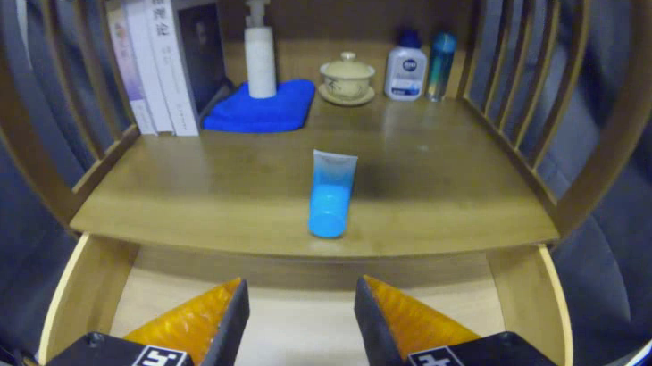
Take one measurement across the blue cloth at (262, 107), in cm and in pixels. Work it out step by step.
Real size ~ 13.9 cm
Opposite edges: (211, 111), (309, 104)
Size in the image = sqrt((309 - 211)**2 + (111 - 104)**2) = 98 px
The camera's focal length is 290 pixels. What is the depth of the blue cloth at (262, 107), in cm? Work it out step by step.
Distance from the camera = focal length * real size / size in the image = 290 * 13.9 / 98 = 41.1 cm
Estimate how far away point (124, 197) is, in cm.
26.9
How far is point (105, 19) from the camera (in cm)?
24.1
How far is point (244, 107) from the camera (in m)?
0.391
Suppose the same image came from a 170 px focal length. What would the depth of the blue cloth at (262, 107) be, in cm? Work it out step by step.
Distance from the camera = focal length * real size / size in the image = 170 * 13.9 / 98 = 24.1 cm
